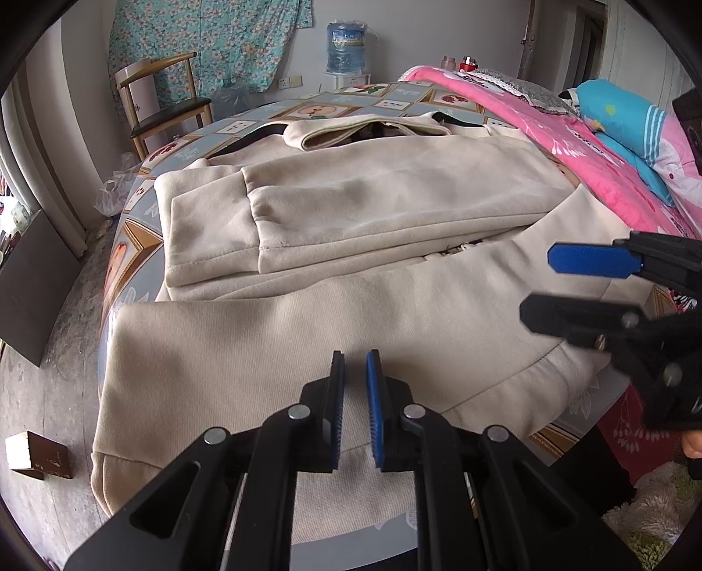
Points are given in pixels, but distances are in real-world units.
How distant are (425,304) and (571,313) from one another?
7.9cm

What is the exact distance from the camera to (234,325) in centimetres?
12.9

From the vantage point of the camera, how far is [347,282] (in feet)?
0.482

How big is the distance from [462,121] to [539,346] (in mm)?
378

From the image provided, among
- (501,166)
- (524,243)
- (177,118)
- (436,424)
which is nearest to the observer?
(436,424)

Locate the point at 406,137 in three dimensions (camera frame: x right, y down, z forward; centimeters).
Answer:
(6.2, -17.7, 26.1)

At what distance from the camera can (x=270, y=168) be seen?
0.215m

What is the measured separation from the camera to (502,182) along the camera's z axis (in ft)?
0.756

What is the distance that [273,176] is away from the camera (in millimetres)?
214

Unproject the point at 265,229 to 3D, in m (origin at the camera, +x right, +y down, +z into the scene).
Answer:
(-0.054, -0.042, 0.161)

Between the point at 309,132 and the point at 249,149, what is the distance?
89 millimetres

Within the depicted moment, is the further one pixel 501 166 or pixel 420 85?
pixel 420 85

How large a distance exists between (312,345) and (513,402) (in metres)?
0.105

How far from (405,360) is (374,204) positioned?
127 millimetres

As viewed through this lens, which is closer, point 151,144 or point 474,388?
point 474,388

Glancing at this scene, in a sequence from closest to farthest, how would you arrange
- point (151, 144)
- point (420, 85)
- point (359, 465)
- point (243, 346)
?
point (359, 465) → point (243, 346) → point (420, 85) → point (151, 144)

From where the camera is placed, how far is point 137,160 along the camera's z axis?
3.421ft

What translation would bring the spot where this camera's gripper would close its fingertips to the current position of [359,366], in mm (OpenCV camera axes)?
(4, -2, -6)

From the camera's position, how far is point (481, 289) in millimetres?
148

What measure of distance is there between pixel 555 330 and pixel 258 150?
0.328m

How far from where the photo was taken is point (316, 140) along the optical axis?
25.1 cm

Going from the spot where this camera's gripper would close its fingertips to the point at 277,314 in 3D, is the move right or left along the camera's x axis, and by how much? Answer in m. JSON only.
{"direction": "left", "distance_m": 0.038}

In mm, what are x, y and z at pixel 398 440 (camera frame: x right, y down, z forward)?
(14, 43, 71)

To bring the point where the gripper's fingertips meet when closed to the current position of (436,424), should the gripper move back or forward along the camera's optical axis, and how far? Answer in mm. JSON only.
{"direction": "back", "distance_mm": 60}

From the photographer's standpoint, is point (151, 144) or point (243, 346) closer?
point (243, 346)

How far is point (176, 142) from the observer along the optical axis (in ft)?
1.196

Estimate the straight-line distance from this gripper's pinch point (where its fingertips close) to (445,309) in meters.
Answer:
0.060
